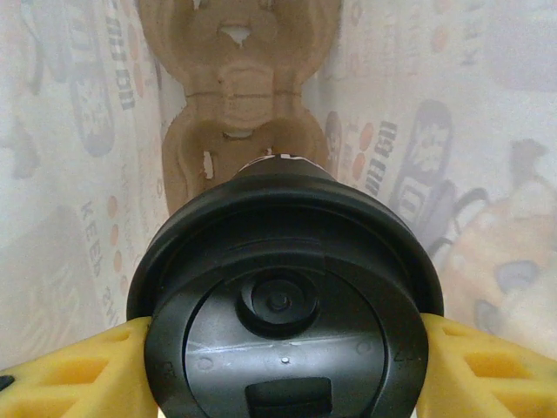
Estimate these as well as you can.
What's the distance from my viewpoint to the spot at pixel <208, 340>? (in inches) Answer in a sentence. Seen from the camera, the spot at pixel <208, 340> lies at a depth of 3.0 inches.
Along the viewing direction, how far away is the spot at pixel <354, 319>? (in inches) Answer in a sentence. Along the camera's viewing axis, the spot at pixel <354, 319> is 2.9 inches out.
How much distance separates the camera from the spot at pixel <138, 336>? (in inches) Answer in a sentence. Relative to the camera, the spot at pixel <138, 336> sits at a depth of 3.2 inches.
How far is the spot at pixel <143, 342> from where the picture was taken? (in inches) Answer in a sentence. Relative to the camera, the spot at pixel <143, 342> sits at a depth of 3.2 inches.
